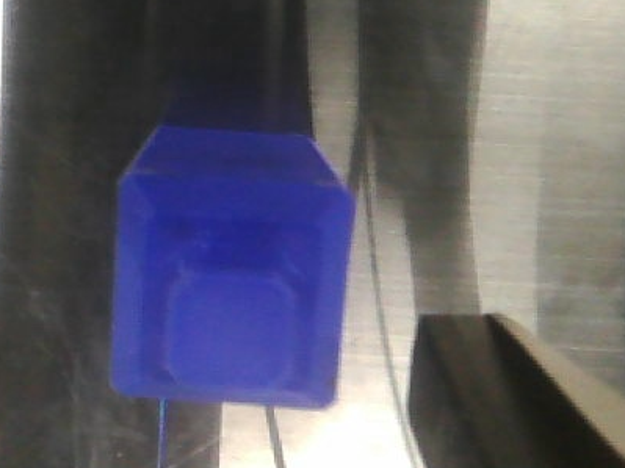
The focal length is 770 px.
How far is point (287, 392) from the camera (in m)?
0.146
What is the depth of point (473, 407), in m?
0.092
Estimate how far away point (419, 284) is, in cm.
20.9
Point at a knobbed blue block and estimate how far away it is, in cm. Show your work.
Location: (235, 219)
Edges: (117, 258), (345, 274)
Size in pixels = √((345 − 117)² + (274 − 258)²) = 229 px
Physical size ≈ 4.3 cm
Depth = focal length × physical size ÷ size in pixels = 770 × 4.3 ÷ 229 = 14.5 cm
